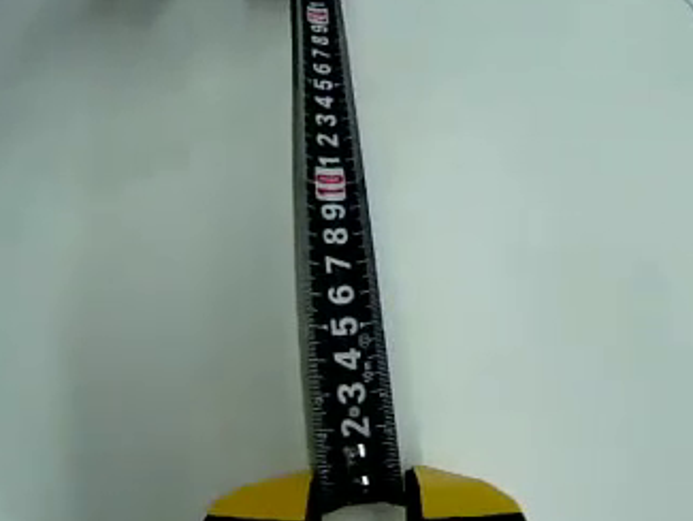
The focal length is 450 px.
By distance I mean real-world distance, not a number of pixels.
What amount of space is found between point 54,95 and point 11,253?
0.095 metres

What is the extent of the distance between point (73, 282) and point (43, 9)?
0.795 feet

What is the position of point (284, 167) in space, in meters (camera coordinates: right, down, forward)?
(-0.024, -0.036, 0.171)

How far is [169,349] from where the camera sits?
0.146m

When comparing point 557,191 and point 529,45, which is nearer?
point 557,191

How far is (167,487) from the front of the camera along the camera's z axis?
127mm

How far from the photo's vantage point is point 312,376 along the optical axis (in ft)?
0.399

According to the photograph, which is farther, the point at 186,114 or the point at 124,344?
the point at 186,114

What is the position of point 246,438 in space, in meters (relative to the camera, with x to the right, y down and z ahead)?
(-0.032, 0.056, 0.134)

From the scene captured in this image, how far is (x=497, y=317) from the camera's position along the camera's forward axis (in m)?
0.146

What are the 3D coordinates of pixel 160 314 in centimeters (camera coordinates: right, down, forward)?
(-6.6, 1.9, 15.0)

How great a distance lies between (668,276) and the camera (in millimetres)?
149

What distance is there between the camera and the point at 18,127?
0.631ft

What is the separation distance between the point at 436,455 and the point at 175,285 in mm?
106

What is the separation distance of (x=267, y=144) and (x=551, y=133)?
0.120 m

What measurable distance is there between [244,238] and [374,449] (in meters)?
0.087

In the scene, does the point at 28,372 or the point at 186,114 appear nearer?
the point at 28,372

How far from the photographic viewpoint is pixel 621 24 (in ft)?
0.690

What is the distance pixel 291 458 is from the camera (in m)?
0.131

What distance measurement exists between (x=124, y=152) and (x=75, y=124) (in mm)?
43

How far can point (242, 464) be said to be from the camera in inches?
5.13
